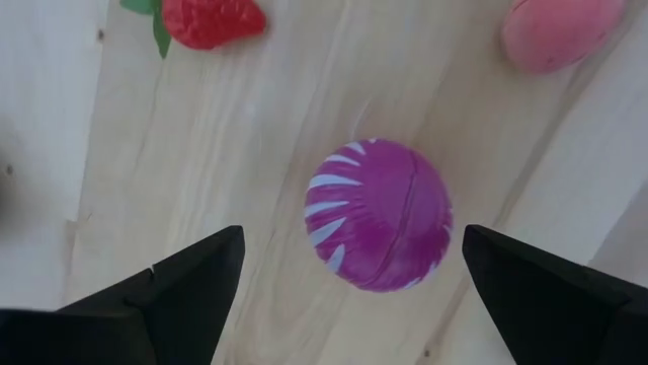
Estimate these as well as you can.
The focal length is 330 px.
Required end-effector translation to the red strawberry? left by 5.2 centimetres / up by 7.0 centimetres / forward by 3.0 centimetres
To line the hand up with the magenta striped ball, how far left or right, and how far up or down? right by 0.6 centimetres / up by 1.3 centimetres
